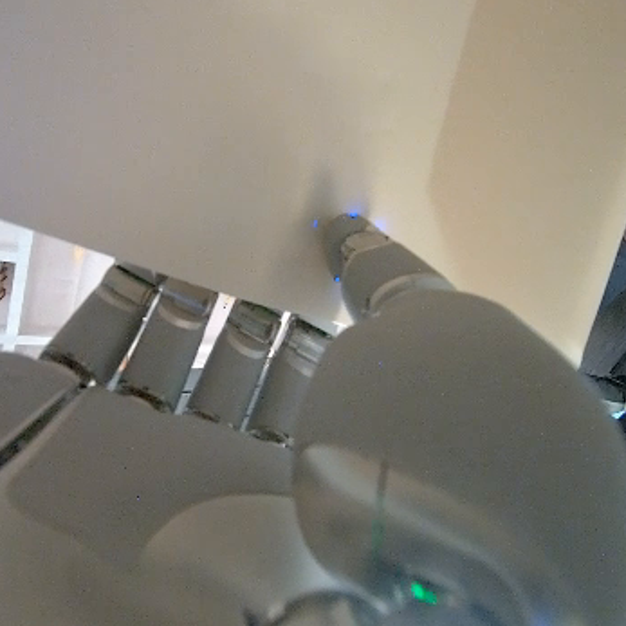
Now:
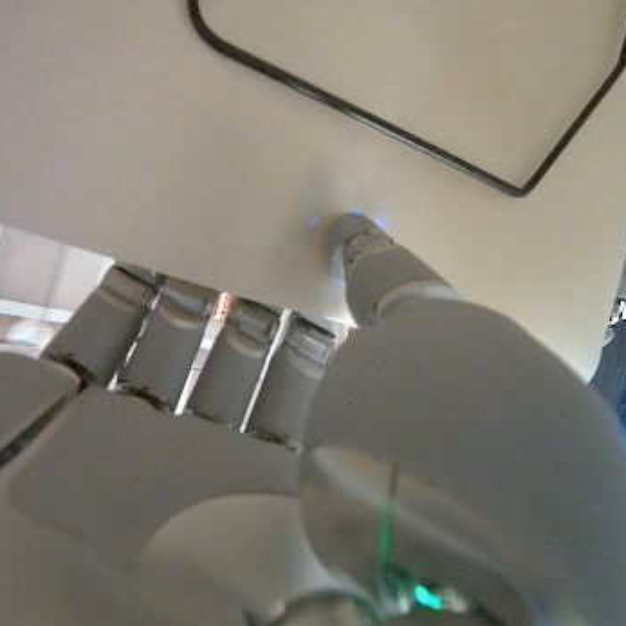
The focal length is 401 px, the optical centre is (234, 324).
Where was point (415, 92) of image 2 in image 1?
out of view
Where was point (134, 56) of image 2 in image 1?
out of view
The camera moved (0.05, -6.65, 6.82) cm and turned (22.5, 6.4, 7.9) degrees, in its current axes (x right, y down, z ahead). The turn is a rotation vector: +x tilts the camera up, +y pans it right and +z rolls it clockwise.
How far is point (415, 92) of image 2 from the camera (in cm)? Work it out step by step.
Same point in image 1: out of view, so can't triangulate
Depth by eye ≈ 14.1 cm
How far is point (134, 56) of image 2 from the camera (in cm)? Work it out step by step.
Same point in image 1: out of view, so can't triangulate
Depth by eye ≈ 11.3 cm
